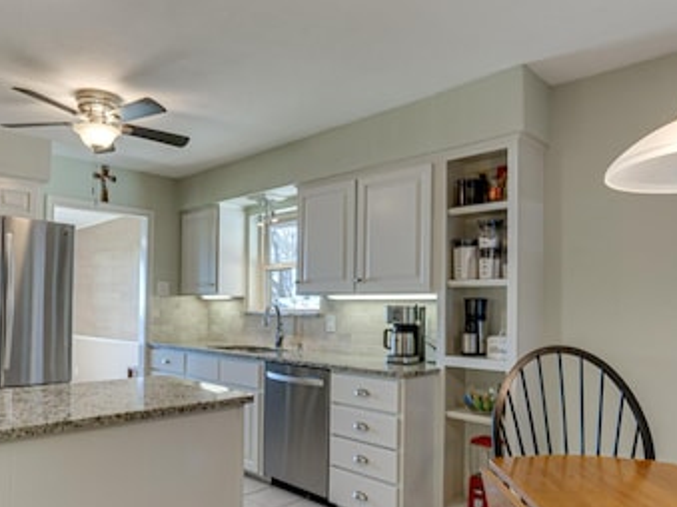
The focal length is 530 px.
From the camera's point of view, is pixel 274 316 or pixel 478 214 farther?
pixel 274 316

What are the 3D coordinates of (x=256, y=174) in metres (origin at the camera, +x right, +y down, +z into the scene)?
(-0.69, -0.63, 4.35)

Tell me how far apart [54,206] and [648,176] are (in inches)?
163

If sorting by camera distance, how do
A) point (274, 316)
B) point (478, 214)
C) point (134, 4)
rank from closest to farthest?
point (134, 4)
point (478, 214)
point (274, 316)

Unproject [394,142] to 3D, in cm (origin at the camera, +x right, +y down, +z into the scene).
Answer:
(33, -68, 344)

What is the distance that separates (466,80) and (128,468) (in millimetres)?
2591

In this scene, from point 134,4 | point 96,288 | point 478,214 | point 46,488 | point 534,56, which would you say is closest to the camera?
point 46,488

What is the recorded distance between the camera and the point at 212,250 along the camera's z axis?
4684 mm

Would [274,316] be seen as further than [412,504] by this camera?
Yes

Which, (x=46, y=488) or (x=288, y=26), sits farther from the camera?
(x=288, y=26)

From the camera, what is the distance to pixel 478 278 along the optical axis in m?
3.14

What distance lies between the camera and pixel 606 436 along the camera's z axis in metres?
2.84

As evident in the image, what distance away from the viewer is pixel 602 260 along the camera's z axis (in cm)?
300

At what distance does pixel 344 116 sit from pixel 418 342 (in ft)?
5.05

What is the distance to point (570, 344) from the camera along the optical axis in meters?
3.04

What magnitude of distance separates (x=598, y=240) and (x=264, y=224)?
8.86 ft

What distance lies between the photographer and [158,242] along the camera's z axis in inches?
193

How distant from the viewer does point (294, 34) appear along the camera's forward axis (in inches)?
99.8

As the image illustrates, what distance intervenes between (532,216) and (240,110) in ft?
6.11

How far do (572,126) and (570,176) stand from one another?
27cm

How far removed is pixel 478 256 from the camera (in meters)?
3.18

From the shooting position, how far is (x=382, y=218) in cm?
347

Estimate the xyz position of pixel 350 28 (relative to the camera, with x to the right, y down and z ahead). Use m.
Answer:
(0.04, -1.00, 2.50)
